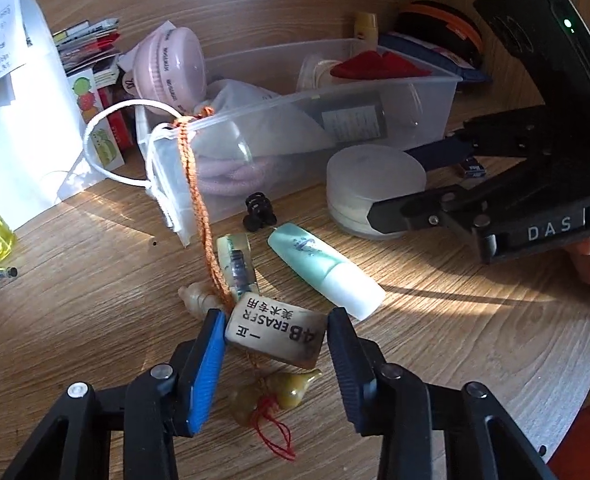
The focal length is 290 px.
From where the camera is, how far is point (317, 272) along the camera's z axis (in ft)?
0.48

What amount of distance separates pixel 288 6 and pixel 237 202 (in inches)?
13.39

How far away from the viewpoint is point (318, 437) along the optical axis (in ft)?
0.34

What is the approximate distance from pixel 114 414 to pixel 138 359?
77 mm

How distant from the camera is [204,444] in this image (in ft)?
0.33

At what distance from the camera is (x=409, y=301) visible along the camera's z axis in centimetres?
14.7

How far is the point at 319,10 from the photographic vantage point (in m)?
0.35

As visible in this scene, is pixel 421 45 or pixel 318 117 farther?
pixel 421 45

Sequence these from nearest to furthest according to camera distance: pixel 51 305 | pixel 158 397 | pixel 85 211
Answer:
pixel 158 397, pixel 51 305, pixel 85 211

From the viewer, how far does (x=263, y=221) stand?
0.597 feet

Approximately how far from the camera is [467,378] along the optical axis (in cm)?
11.4

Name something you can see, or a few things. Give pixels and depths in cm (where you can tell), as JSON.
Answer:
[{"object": "mint tube", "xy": [323, 267], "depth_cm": 14.6}, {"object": "orange cord", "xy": [191, 179]}, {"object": "cream eraser", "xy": [276, 332], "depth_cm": 11.5}]

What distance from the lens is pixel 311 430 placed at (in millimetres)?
106

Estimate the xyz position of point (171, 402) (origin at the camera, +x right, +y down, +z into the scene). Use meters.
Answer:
(-0.033, 0.044, 0.065)

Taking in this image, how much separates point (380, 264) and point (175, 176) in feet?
0.41

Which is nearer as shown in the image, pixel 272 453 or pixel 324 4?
pixel 272 453

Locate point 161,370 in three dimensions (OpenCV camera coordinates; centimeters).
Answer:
(-3.8, 3.8, 7.3)

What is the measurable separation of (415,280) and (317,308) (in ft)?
0.19
